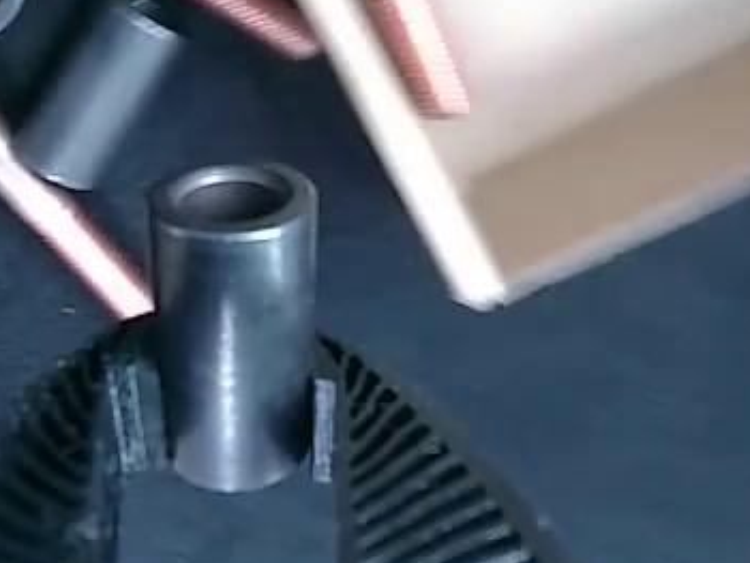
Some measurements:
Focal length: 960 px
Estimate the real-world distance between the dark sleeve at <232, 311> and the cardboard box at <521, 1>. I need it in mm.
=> 97 millimeters
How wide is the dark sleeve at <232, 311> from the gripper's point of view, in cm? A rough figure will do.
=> 2 centimeters
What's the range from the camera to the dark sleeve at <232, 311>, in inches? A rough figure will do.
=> 4 inches
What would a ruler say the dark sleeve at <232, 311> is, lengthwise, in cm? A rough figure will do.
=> 4 centimeters
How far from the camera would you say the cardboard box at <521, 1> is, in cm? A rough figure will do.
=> 18 centimeters
